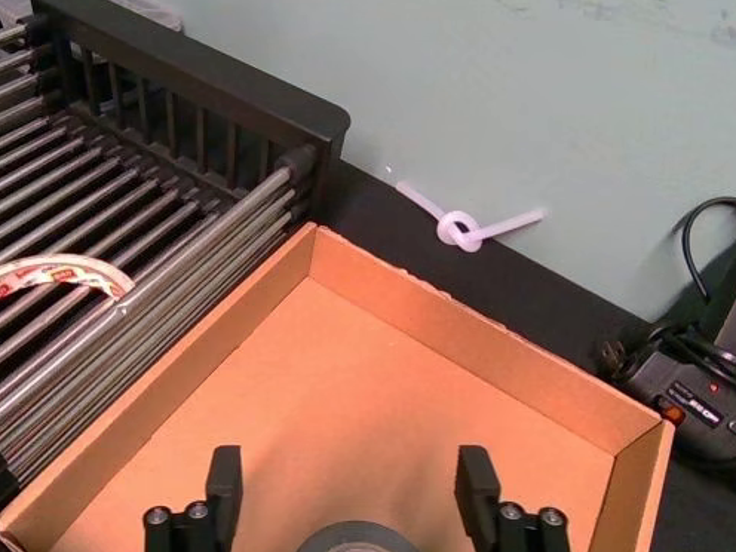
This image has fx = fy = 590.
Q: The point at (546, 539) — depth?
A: I'd estimate 0.150 meters.
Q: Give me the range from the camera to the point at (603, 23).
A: Somewhere near 0.289 meters.
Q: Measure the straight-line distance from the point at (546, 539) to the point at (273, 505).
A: About 0.132 meters.
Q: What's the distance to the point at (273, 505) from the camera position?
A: Approximately 0.245 meters.
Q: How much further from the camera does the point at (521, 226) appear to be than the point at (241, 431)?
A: That's about 0.105 meters.
